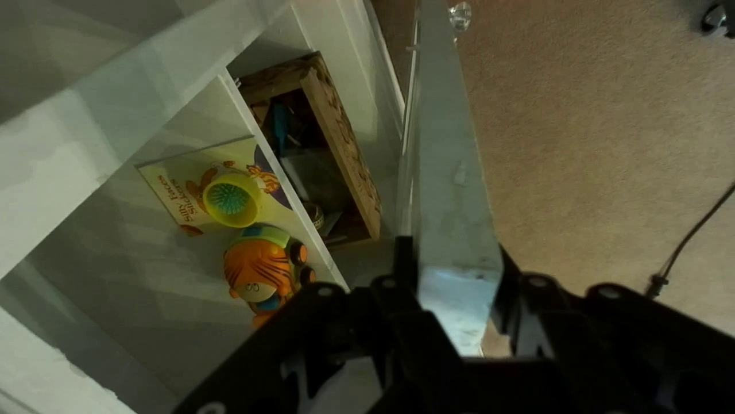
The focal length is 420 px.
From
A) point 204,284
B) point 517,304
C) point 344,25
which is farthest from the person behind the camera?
point 344,25

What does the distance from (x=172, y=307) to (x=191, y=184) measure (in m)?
0.222

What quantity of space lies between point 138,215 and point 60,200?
324 mm

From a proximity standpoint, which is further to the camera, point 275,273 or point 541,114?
point 541,114

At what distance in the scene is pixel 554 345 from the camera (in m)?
0.092

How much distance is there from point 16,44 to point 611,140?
1.152 metres

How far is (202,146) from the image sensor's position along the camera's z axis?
421 millimetres

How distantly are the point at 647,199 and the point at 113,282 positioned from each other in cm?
126.0

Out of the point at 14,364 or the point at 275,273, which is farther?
the point at 275,273

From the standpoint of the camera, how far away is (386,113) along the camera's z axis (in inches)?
39.07

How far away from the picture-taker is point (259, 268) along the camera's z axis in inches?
17.85

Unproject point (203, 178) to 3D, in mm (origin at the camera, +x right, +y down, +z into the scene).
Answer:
(-176, -33, 443)

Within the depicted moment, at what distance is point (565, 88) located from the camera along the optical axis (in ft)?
3.284

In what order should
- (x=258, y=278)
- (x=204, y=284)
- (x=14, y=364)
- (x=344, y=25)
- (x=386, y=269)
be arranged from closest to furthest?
(x=14, y=364)
(x=258, y=278)
(x=204, y=284)
(x=386, y=269)
(x=344, y=25)

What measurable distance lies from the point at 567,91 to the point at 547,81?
0.184ft

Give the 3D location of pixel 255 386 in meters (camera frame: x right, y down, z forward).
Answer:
(-0.024, 0.036, 0.086)

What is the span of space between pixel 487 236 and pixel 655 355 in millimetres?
55

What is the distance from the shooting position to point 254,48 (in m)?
0.627

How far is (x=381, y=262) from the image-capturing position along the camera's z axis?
719 millimetres

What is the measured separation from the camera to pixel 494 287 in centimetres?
13.4

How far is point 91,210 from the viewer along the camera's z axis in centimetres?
48.5

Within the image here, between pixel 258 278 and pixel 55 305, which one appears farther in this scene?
pixel 55 305

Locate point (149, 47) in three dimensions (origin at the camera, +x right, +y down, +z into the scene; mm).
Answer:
(-136, -100, 259)
